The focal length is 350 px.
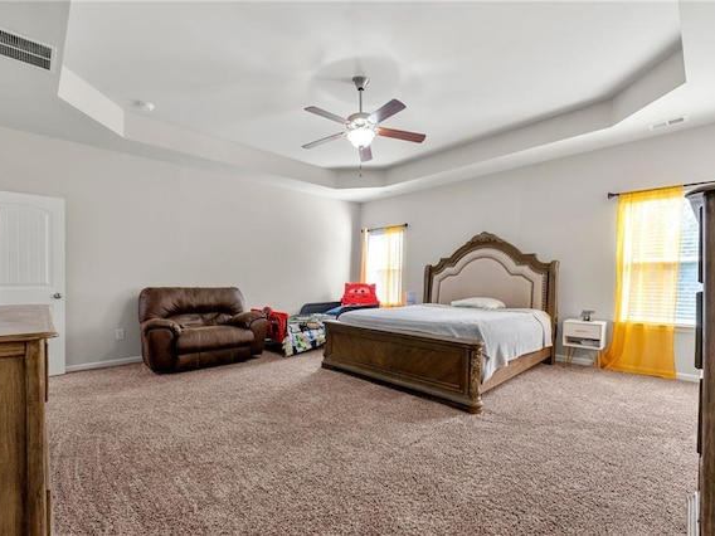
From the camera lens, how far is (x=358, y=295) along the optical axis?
6.58 m

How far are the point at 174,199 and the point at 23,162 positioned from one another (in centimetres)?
155

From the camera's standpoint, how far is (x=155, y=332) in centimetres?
375

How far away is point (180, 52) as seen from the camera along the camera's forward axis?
2.89 m

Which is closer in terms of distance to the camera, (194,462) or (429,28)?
(194,462)

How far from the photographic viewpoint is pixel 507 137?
457 centimetres

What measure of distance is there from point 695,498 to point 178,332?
4119mm

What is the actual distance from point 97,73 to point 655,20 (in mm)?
4559

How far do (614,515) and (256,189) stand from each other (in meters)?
5.57

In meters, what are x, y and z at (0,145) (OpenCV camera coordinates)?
(-3.73, -1.28, 3.60)

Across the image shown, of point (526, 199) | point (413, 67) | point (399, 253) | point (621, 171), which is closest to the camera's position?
point (413, 67)

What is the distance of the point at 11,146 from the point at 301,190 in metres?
3.75

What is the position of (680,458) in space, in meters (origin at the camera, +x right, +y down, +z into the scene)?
(1.94, 1.15, 2.15)

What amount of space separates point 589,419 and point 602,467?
788 mm

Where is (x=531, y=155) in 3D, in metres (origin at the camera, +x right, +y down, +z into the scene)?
(2.26, -1.47, 4.61)

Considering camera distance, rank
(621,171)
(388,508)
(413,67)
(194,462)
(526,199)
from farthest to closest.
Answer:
(526,199), (621,171), (413,67), (194,462), (388,508)

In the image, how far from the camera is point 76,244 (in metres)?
4.05

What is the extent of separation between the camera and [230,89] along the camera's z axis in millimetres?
3508

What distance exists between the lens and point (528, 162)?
4.93 m

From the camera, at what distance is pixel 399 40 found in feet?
9.15

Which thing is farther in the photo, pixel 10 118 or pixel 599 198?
pixel 599 198

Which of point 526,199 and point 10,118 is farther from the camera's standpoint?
point 526,199

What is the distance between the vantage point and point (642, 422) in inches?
106
